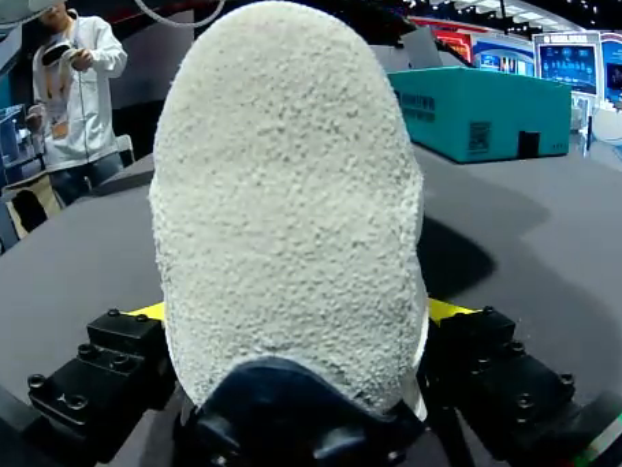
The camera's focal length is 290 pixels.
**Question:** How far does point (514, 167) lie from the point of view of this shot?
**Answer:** 34.9 cm

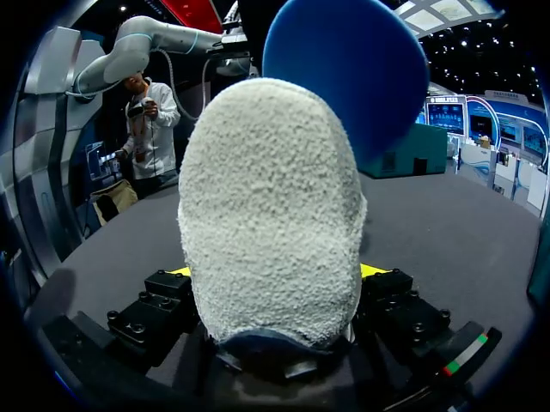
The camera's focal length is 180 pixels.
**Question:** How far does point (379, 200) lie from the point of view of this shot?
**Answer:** 27.0 cm

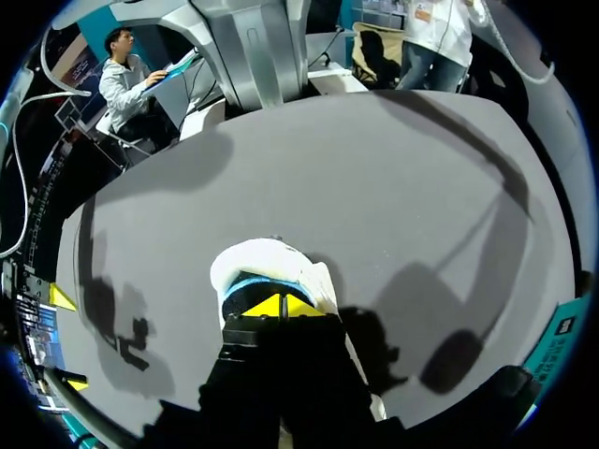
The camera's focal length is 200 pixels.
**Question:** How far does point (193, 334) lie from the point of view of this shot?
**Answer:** 19.1 cm

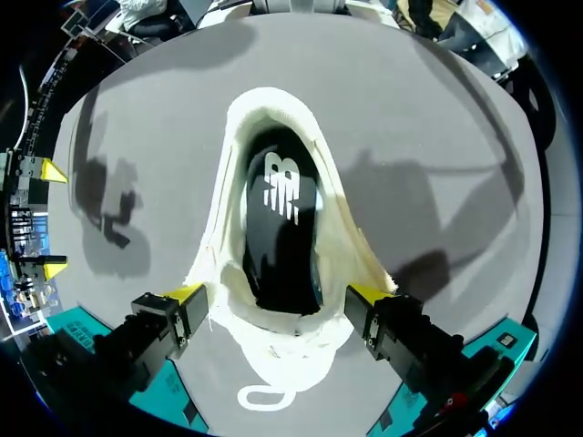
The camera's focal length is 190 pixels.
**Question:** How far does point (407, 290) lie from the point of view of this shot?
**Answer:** 19.3 cm

